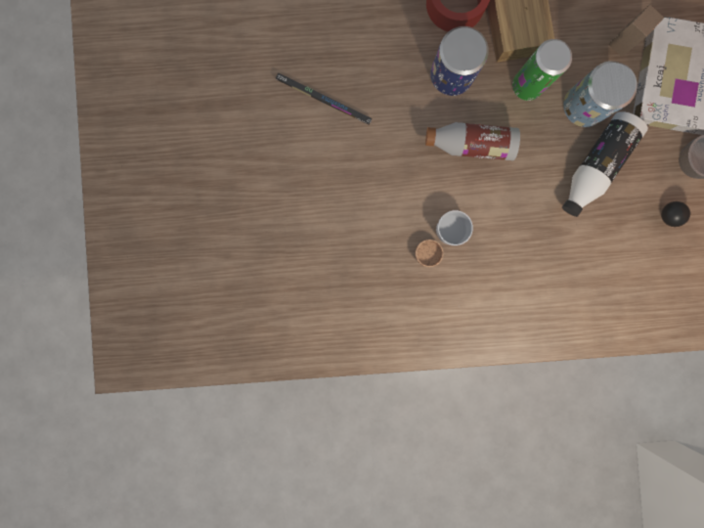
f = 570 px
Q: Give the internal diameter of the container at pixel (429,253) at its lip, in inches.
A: 1.7
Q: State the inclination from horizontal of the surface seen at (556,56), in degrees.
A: 0
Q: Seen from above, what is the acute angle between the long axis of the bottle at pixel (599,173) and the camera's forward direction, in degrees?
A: 35
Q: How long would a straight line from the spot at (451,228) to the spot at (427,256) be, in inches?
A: 2.5
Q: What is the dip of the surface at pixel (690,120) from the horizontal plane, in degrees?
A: 1
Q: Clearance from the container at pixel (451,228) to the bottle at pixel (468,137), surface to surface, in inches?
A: 3.7
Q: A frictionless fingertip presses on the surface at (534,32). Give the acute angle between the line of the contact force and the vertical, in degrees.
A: 0
